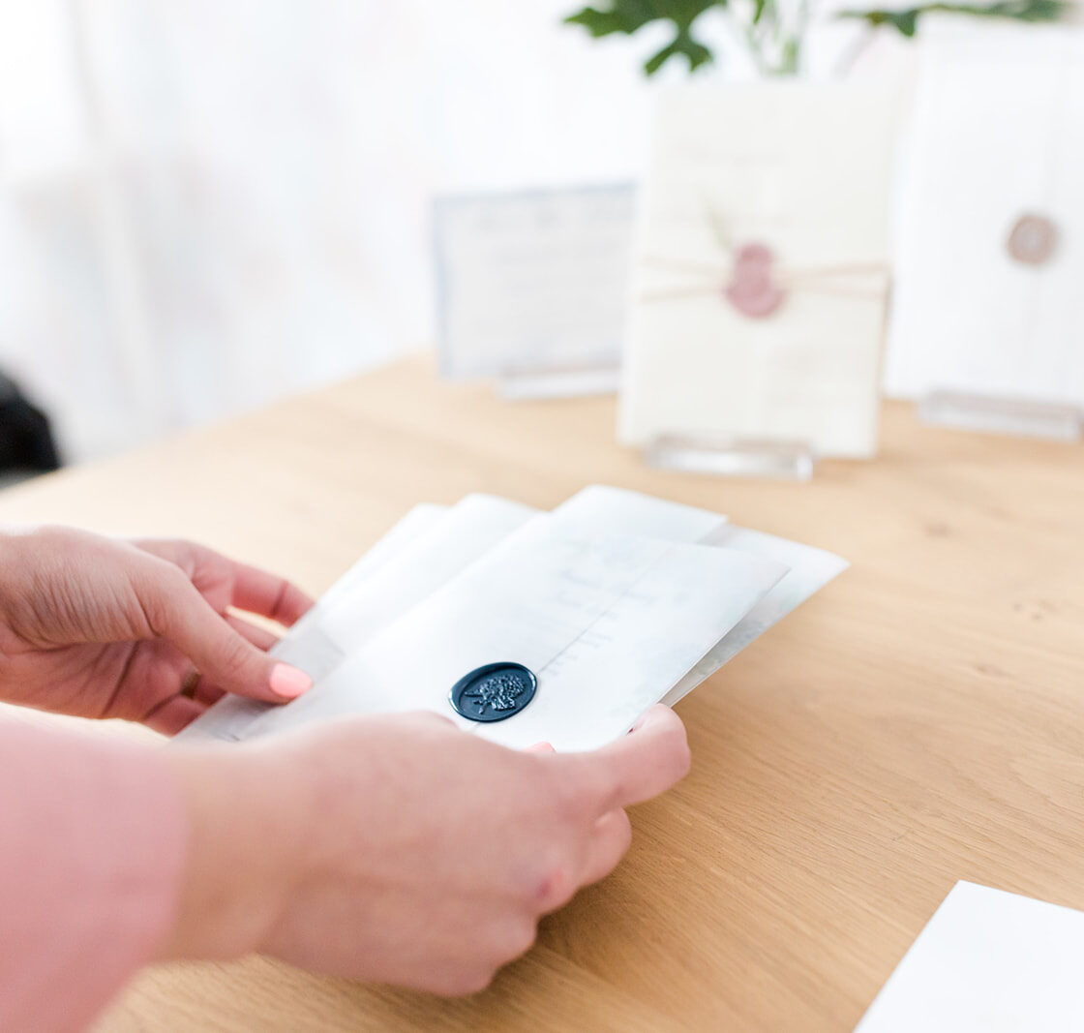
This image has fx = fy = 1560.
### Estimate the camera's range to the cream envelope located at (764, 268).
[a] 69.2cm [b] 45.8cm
a

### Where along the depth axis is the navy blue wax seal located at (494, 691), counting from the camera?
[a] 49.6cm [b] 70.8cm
a

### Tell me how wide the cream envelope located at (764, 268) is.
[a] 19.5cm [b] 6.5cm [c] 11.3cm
c

